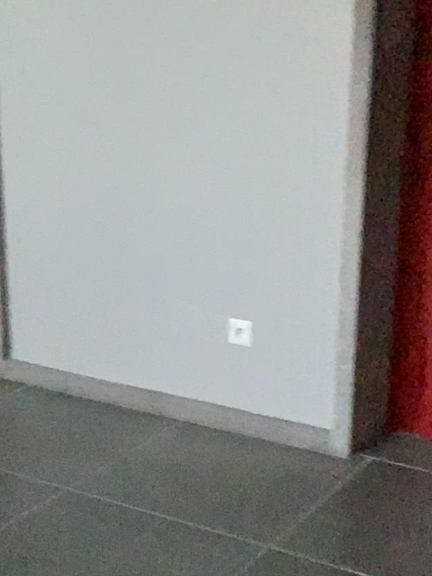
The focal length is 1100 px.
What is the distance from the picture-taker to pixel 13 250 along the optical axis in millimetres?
3990

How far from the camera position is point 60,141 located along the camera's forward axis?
3782mm

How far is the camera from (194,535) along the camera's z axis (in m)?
2.92

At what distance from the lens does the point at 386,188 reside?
345 cm

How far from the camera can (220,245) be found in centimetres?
355

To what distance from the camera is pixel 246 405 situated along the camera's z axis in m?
3.63

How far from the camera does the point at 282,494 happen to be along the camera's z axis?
3.18 m

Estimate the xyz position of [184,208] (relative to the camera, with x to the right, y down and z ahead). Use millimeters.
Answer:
(-103, -255, 3587)

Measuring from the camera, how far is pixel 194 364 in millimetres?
3704

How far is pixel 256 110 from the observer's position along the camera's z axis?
3.38 m
